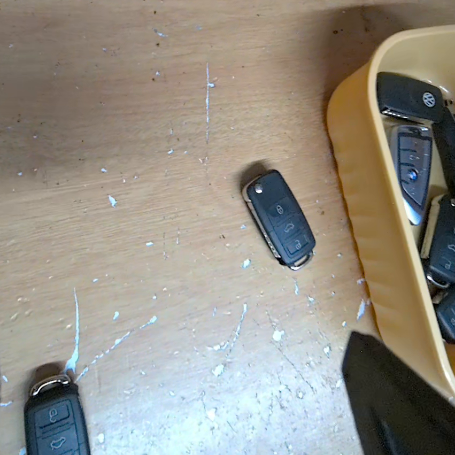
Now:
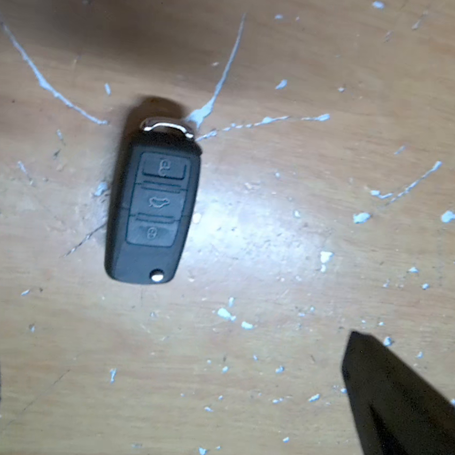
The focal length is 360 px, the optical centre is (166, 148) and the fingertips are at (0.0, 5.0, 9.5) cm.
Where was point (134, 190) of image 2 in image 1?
[37, 443]
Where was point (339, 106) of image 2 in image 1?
[159, 307]
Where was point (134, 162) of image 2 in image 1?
[31, 423]
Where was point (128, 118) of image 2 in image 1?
[25, 391]
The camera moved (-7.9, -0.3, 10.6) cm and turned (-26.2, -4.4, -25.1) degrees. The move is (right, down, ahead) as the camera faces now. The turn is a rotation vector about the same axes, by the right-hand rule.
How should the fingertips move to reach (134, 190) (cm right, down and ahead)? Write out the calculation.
Same point in image 1: (37, 443)
Lens distortion: small
Corrected for the turn = (37, 443) rotated by (26.2, 4.4, 25.1) degrees = (29, 176)
Parallax in x = 29 - 134 = -105 px
Pixels from centre = 29 - 166 = -137 px
Depth = (focal length * move right - pixels from centre * move ahead) / parallax = (360 * (-7.9) - (-137) * 10.6) / (-105) = (-2844 - (-1452.2)) / (-105) = -1391.8 / (-105) = 13.3 cm
Right of the camera = (x - centre x) * depth / focal length = (134 - 166) * 13.3 / 360 = -1.2 cm
Down from the camera = (y - centre y) * depth / focal length = (190 - 148) * 13.3 / 360 = 1.6 cm
From the fingertips = (right, down, depth) - fingertips = (-1.2, 1.6, 13.3) - (0.0, 5.0, 9.5) = (-1.2, -3.4, 3.8) cm
Is that point where the fingertips would close? no
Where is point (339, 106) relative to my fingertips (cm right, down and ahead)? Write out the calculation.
Same point in image 1: (159, 307)
Lens distortion: small
Corrected for the turn = (159, 307) rotated by (26.2, 4.4, 25.1) degrees = (159, 127)
Parallax in x = 159 - 339 = -180 px
Pixels from centre = 159 - 166 = -7 px
Depth = (focal length * move right - pixels from centre * move ahead) / parallax = (360 * (-7.9) - (-7) * 10.6) / (-180) = (-2844 - (-74.2)) / (-180) = -2769.8 / (-180) = 15.4 cm
Right of the camera = (x - centre x) * depth / focal length = (339 - 166) * 15.4 / 360 = 7.4 cm
Down from the camera = (y - centre y) * depth / focal length = (106 - 148) * 15.4 / 360 = -1.8 cm
From the fingertips = (right, down, depth) - fingertips = (7.4, -1.8, 15.4) - (0.0, 5.0, 9.5) = (7.4, -6.8, 5.9) cm
Is that point where the fingertips would close? no
